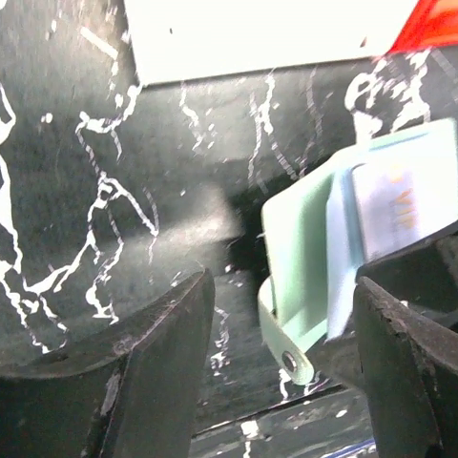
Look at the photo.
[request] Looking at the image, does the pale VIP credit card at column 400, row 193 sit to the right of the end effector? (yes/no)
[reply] Yes
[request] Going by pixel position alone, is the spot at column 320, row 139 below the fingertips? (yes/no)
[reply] No.
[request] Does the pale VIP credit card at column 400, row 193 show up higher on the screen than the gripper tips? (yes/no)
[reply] Yes.
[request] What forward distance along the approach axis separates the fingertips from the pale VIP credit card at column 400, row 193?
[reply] Approximately 10.2 centimetres.
